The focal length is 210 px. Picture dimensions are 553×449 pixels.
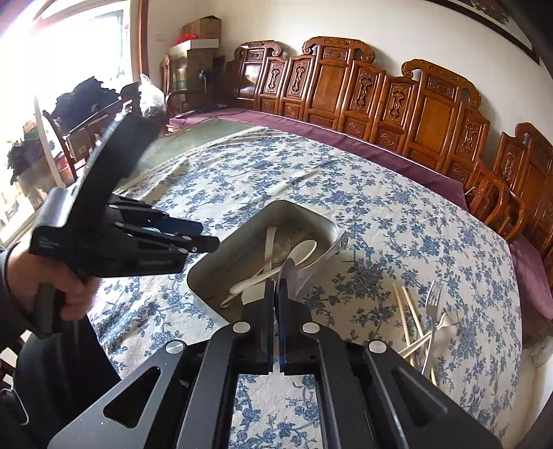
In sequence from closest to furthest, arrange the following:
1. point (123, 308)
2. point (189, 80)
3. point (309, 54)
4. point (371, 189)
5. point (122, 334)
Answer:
point (122, 334) → point (123, 308) → point (371, 189) → point (309, 54) → point (189, 80)

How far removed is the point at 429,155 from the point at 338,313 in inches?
46.35

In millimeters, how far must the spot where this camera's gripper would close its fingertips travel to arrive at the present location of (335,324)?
169

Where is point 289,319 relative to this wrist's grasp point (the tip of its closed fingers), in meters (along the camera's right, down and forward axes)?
(0.005, 0.001, -0.043)

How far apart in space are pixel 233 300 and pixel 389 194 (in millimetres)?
453

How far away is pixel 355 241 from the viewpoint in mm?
364

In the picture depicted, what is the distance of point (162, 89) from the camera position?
1469mm

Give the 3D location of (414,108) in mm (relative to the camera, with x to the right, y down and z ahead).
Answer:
(800, -719, 874)

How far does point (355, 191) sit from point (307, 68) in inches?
48.88

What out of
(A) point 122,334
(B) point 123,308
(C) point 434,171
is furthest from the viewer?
(C) point 434,171

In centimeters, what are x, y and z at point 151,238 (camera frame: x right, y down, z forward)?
(-9.5, 0.4, 14.4)

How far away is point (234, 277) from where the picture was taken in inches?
11.89

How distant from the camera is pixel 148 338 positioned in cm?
22.0

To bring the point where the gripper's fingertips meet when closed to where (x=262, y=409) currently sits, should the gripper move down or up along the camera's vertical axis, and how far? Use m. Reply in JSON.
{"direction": "down", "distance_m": 0.157}

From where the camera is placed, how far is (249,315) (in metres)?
0.09

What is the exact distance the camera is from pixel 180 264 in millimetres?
142

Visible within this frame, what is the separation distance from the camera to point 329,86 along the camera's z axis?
1126 mm

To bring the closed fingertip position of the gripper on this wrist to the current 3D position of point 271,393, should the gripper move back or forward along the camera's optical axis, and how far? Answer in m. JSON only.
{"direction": "forward", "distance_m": 0.060}

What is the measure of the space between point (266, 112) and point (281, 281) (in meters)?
1.67

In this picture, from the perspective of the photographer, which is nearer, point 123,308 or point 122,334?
point 122,334

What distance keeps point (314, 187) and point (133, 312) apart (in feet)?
1.44

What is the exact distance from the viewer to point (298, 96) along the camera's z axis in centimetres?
127.8

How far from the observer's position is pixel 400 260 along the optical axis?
13.17 inches

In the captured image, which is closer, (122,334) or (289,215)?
(122,334)

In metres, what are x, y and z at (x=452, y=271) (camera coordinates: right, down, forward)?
(0.357, 0.077, 0.314)

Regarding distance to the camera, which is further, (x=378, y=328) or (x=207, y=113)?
(x=207, y=113)

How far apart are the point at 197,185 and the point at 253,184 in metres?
0.13
